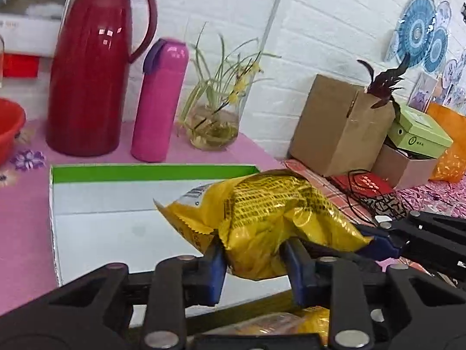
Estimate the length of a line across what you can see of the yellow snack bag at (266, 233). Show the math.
Real size: about 5.1 cm
Edges: (247, 175), (280, 275)
Apparent size = sqrt((280 - 247)^2 + (275 - 175)^2) = 105 px
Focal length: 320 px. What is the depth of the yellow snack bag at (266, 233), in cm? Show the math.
Distance from the camera = focal length * real size / apparent size = 320 * 5.1 / 105 = 15.5 cm
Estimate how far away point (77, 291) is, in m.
0.077
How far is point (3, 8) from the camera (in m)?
0.341
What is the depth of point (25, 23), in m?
0.379
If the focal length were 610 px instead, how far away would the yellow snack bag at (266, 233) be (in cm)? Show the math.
Distance from the camera = focal length * real size / apparent size = 610 * 5.1 / 105 = 29.6 cm
